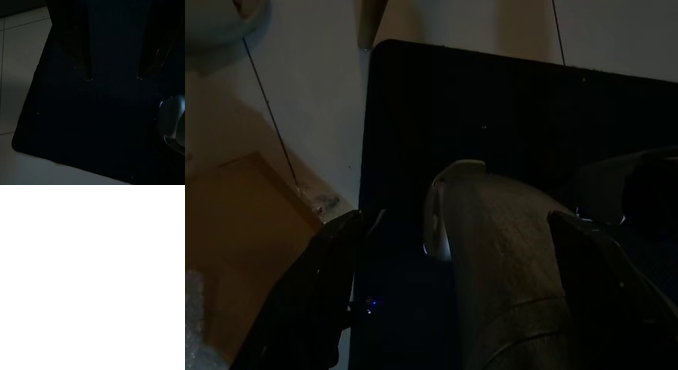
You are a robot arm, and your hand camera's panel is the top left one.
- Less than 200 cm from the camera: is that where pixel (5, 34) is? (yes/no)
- yes
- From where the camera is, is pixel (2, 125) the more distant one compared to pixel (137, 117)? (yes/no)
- yes
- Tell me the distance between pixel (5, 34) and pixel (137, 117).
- Somewhere around 86.8 cm.
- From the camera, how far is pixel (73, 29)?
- It's 6.4 cm away.
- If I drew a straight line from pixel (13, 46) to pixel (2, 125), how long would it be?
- 43.2 cm
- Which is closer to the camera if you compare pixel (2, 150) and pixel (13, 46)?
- It looks like pixel (2, 150) is nearer.
